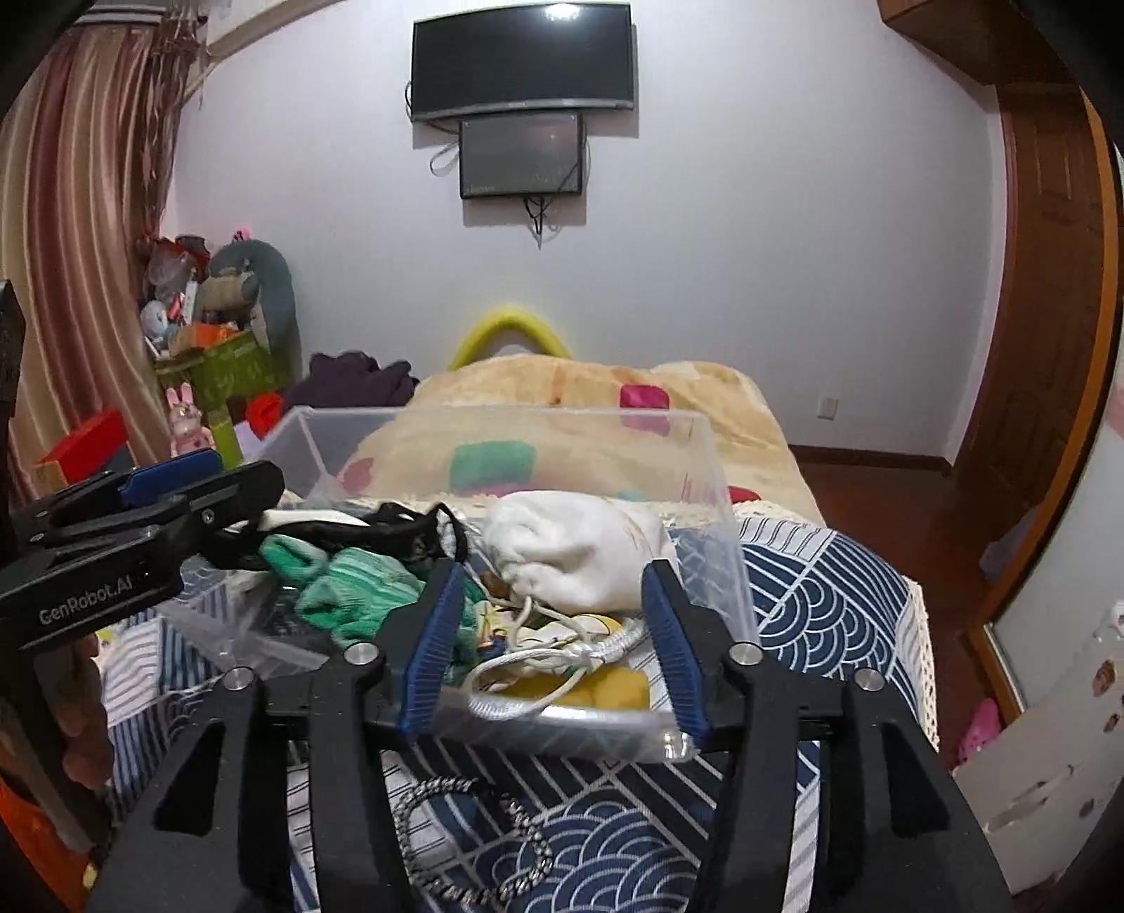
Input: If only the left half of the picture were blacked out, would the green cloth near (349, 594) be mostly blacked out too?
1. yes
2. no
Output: 1
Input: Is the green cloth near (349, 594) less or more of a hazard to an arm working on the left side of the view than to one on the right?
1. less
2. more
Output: 2
